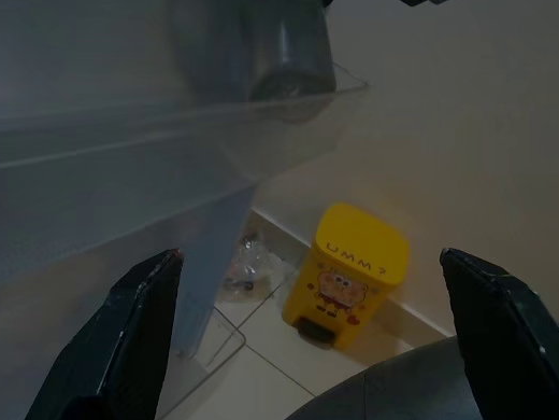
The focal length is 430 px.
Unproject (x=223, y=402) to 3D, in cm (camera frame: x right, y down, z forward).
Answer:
(-11.5, 39.3, 86.8)

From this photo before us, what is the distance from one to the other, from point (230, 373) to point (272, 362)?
0.108 metres

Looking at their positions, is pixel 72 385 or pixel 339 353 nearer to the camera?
pixel 72 385

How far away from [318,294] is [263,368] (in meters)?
0.212

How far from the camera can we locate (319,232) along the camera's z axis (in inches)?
39.45

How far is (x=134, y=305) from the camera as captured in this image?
8.3cm

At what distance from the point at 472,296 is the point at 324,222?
940 mm

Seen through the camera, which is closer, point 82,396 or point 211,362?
point 82,396

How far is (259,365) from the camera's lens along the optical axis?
96.4cm

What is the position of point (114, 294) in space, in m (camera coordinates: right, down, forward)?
(-0.033, 0.017, 0.086)

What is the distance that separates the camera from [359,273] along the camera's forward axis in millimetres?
947

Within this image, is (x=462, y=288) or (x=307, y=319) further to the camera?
(x=307, y=319)

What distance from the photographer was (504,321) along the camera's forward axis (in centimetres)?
8.0

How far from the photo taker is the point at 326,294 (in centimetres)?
101.3

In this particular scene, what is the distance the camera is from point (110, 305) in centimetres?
8.3

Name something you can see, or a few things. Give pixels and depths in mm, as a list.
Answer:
- yellow bin (354, 276): 957 mm

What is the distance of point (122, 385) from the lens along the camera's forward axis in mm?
72

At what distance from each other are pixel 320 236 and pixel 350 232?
3.36 inches
